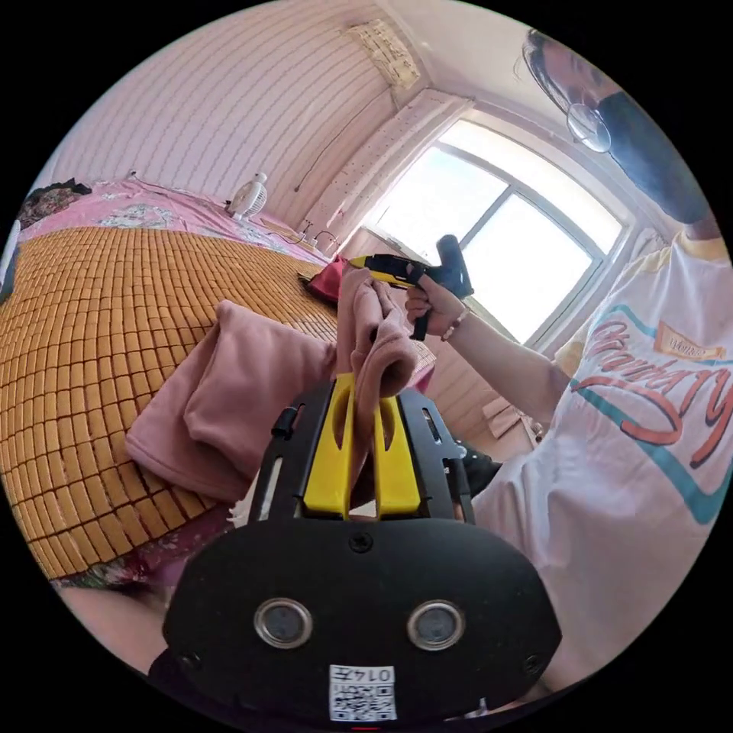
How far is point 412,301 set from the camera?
32.9cm

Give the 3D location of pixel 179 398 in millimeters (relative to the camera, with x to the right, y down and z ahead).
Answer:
(-234, 31, 201)

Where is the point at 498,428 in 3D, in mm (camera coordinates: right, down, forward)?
(976, 415, 1413)

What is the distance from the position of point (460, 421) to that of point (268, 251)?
1.835 meters

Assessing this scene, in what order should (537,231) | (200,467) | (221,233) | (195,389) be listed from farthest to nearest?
(537,231) > (221,233) > (195,389) > (200,467)

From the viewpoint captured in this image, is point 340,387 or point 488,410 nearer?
point 340,387

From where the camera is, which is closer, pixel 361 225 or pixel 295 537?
pixel 295 537

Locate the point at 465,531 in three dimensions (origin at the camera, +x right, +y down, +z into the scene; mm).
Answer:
(27, 44, 46)

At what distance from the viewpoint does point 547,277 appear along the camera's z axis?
1.354 metres

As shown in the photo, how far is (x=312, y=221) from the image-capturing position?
1.828m

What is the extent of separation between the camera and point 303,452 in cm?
7.4

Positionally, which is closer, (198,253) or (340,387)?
(340,387)

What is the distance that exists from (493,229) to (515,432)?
168.9cm

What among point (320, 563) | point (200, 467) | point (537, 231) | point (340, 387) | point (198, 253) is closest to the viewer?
point (320, 563)

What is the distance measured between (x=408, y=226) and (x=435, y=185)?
533mm

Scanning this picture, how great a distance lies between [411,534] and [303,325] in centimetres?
55.0

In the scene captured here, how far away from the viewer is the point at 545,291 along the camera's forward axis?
1.396 metres

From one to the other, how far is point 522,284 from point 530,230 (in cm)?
51.7

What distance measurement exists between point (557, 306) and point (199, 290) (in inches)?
89.52

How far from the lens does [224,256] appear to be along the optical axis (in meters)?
0.537

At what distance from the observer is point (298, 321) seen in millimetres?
538

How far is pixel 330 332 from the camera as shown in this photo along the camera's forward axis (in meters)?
0.609

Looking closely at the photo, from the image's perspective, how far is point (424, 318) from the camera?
33.6 cm
